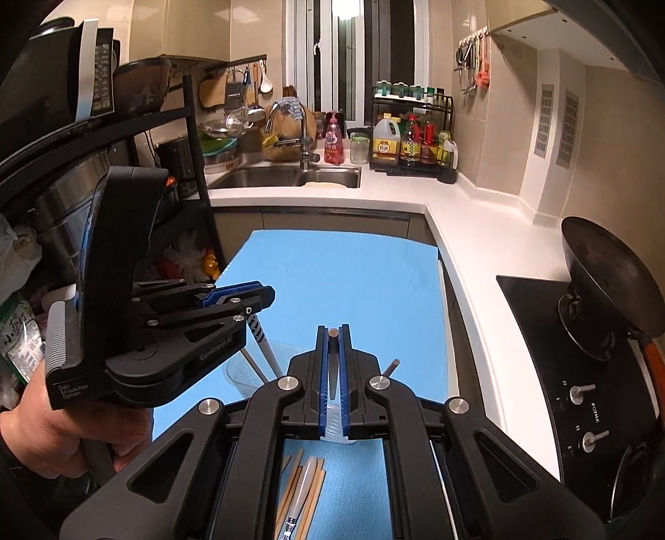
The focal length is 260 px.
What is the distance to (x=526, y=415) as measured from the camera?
0.241m

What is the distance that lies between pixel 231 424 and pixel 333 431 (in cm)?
27.2

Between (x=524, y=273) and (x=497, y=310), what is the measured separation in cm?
19.7

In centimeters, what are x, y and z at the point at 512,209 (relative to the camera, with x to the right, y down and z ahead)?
(73.4, -25.6, 82.9)

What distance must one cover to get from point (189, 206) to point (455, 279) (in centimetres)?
89.5

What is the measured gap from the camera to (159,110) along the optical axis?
545mm

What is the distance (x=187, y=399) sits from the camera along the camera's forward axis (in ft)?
1.087

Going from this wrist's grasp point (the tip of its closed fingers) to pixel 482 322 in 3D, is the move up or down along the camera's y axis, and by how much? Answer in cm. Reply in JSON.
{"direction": "down", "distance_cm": 5.2}

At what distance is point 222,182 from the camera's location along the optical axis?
113.9 cm

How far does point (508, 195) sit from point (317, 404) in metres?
1.090

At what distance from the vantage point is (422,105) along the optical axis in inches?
38.05

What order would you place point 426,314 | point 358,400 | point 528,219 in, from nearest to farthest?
point 358,400
point 426,314
point 528,219

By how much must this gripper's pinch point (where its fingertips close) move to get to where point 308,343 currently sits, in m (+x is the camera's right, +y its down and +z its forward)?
(-0.042, 0.088, 0.304)

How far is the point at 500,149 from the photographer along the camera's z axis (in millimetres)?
725

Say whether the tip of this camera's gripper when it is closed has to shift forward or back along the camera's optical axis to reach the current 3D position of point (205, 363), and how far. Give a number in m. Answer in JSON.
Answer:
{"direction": "back", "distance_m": 0.027}

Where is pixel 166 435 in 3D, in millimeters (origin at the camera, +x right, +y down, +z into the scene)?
(-47, 46, 49)

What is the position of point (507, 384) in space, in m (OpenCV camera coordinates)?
(0.263, 0.169, 0.289)

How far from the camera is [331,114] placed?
1.132m

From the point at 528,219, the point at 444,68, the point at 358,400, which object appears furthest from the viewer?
the point at 444,68

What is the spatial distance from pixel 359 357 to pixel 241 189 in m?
0.996

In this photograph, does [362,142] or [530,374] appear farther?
[362,142]

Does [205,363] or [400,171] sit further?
[400,171]

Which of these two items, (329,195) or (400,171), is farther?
(400,171)

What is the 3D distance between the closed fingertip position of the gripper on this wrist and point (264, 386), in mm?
58

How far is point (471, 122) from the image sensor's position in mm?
796

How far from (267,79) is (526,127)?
125.1cm

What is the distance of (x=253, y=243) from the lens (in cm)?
70.1
